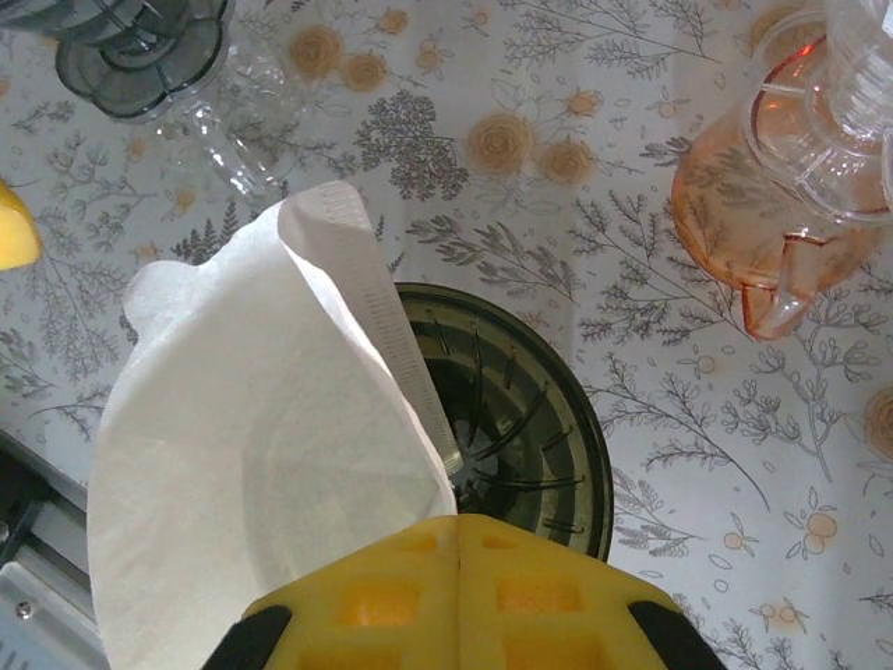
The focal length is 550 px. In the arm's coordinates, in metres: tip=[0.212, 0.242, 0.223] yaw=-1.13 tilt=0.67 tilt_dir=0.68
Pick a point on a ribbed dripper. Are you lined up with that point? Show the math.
Ribbed dripper: at (537, 411)
Going straight down, the gripper lands at: (526, 478)
Gap right in the image ~ 0.013 m
Gap up in the image ~ 0.026 m
Image right, in the arm's axes = (cos(yaw), sin(yaw)) = (cos(-1.13), sin(-1.13)) = (0.427, -0.904)
Image up, in the arm's axes = (-sin(yaw), cos(yaw)) = (0.904, 0.427)
Move = gap right * image right + gap up * image up = 0.013 * (0.427, -0.904) + 0.026 * (0.904, 0.427) = (0.029, -0.001) m
Goal = tip + move = (0.212, 0.242) + (0.029, -0.001) = (0.241, 0.241) m
Length of the move = sqrt(0.029**2 + (-0.001)**2) = 0.029 m
Lined up (within 0.02 m)? 0.029 >= 0.02, so no
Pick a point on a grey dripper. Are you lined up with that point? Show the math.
Grey dripper: at (141, 48)
Going straight down, the gripper lands at: (526, 478)
Gap right in the image ~ -0.162 m
Gap up in the image ~ 0.200 m
Image right, in the arm's axes = (cos(yaw), sin(yaw)) = (cos(-1.13), sin(-1.13)) = (0.427, -0.904)
Image up, in the arm's axes = (-sin(yaw), cos(yaw)) = (0.904, 0.427)
Move = gap right * image right + gap up * image up = -0.162 * (0.427, -0.904) + 0.200 * (0.904, 0.427) = (0.112, 0.232) m
Goal = tip + move = (0.212, 0.242) + (0.112, 0.232) = (0.324, 0.474) m
Length of the move = sqrt(0.112**2 + 0.232**2) = 0.258 m
Lined up (within 0.02 m)? 0.258 >= 0.02, so no
